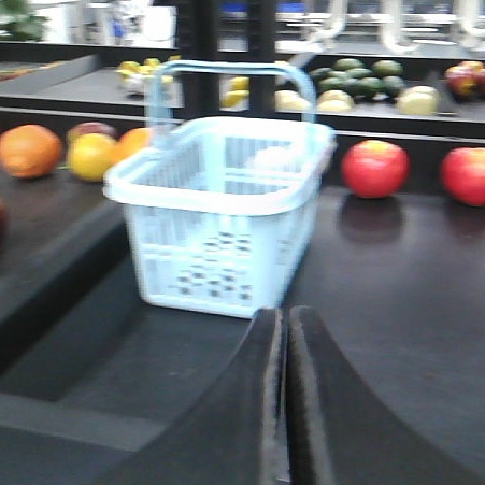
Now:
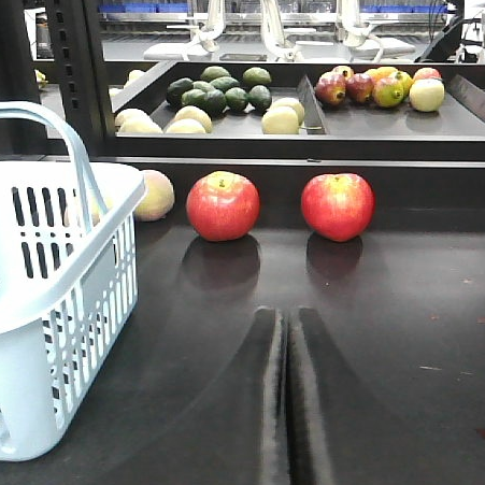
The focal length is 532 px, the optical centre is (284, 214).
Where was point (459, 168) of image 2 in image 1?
out of view
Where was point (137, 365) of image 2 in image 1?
[318, 274]
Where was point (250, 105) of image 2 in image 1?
[382, 94]
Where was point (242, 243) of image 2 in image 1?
[387, 202]
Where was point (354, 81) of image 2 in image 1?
[483, 74]
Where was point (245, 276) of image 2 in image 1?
[394, 226]
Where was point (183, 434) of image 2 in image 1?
on the gripper
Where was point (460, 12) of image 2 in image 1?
out of view
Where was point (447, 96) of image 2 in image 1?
out of view
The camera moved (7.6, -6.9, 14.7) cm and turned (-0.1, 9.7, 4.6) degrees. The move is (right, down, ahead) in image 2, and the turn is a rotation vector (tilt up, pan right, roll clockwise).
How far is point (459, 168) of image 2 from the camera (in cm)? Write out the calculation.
Match in image 1: out of view, so can't triangulate
Depth by eye ≈ 80.2 cm
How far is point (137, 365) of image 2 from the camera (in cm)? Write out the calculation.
Match in image 1: (318, 274)
Lens distortion: small
Without the rotation = (318, 274) rotated by (0.1, -9.7, -4.6) degrees = (232, 274)
Parallax in x = 232 - 137 = 95 px
Pixels from centre = 232 - 284 = -52 px
Depth = (focal length · move right - pixels from centre · move ahead) / parallax = (532 · 7.6 - (-52) · 14.7) / 95 = (4043.2 - (-764.4)) / 95 = 4807.6 / 95 = 50.6 cm
